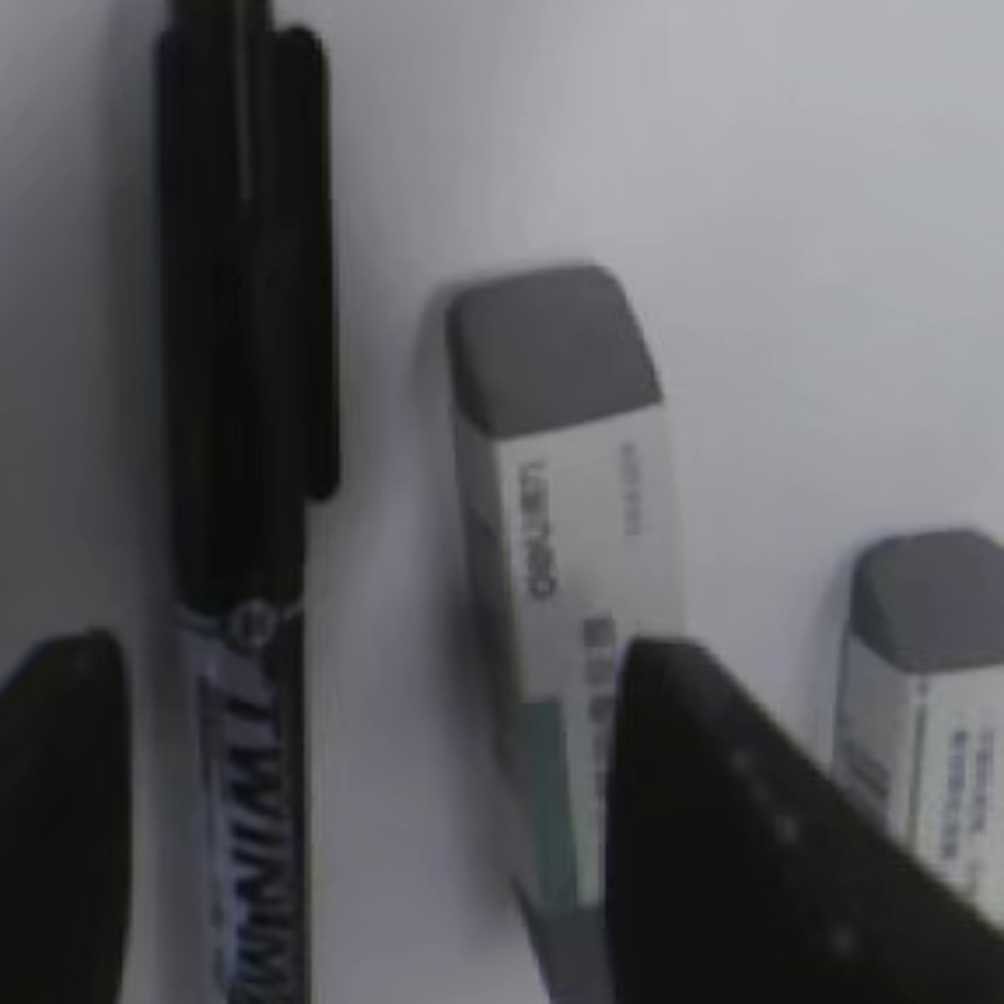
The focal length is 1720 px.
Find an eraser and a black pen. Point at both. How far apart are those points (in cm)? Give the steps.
Eraser: at (561, 411), depth ≈ 13.9 cm
Black pen: at (250, 358), depth ≈ 13.2 cm
Difference across the image ≈ 2.5 cm
Depth difference = 13.9 − 13.2 = 0.7 cm
Distance = √(difference across the image² + depth difference²) = √(2.5² + 0.7²) = 2.6 cm
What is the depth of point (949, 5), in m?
0.149
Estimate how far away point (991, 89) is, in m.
0.153
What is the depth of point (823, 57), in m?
0.147
